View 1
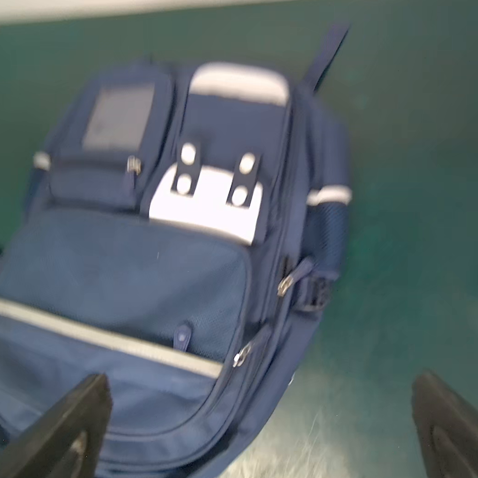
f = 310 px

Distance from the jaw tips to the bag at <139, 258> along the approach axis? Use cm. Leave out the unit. 18.9
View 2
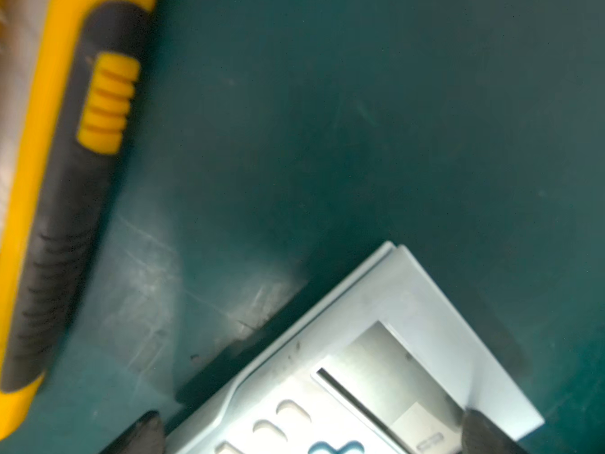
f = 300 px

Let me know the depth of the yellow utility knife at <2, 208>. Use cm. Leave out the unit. 7.2
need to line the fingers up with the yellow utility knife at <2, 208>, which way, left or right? left
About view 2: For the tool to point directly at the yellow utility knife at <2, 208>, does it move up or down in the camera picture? up
